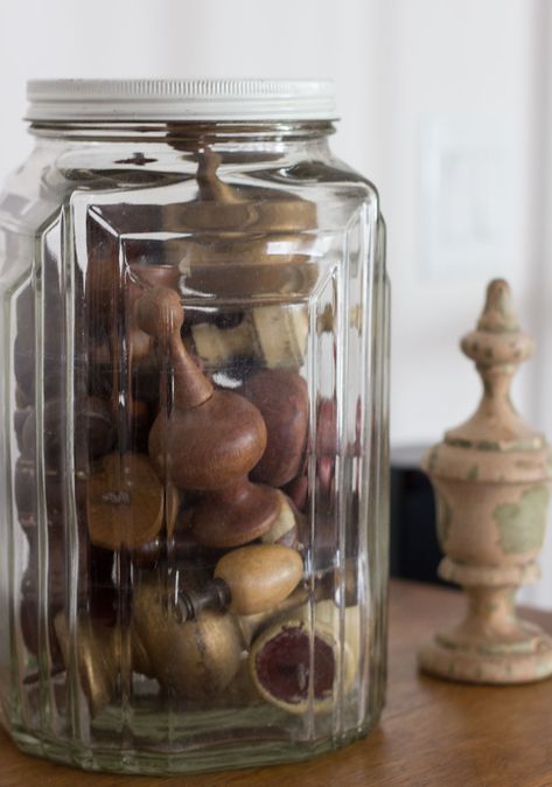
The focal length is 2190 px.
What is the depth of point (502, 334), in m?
0.93
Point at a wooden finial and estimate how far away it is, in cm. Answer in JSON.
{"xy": [207, 439], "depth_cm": 78.6}
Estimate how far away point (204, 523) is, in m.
0.80
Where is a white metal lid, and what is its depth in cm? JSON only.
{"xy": [180, 101], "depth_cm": 78.9}
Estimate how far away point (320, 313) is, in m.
0.82
